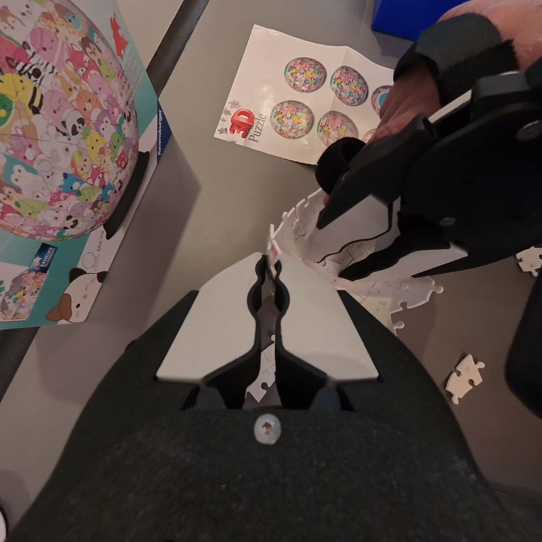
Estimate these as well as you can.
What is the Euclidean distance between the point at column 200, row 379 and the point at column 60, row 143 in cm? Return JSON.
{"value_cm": 15.0}
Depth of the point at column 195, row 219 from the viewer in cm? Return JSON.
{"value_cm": 21.2}
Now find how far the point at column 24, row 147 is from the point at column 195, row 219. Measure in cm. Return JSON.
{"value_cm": 11.5}
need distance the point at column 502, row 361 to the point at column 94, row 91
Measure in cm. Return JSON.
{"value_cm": 38.4}
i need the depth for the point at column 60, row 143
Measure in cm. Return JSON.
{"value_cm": 12.3}
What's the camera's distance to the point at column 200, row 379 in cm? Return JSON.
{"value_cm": 6.2}
